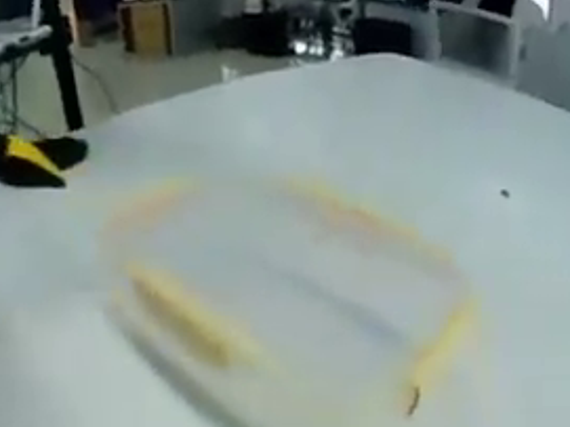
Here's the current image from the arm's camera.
- For this photo, is the point at <516, 285> or the point at <293, 360> closer to the camera?
- The point at <293, 360>.
- Distance from camera to the point at <419, 301>: does it exceed 700 mm? Write 1 for yes and 0 for no.
- 0
- I want to know how far the point at <533, 375> is from the camera. No need to be exact.
- 231 mm.
- Could you check if the point at <209, 62> is closer to the camera than 6000 mm? Write 1 for yes and 0 for no.
- 1
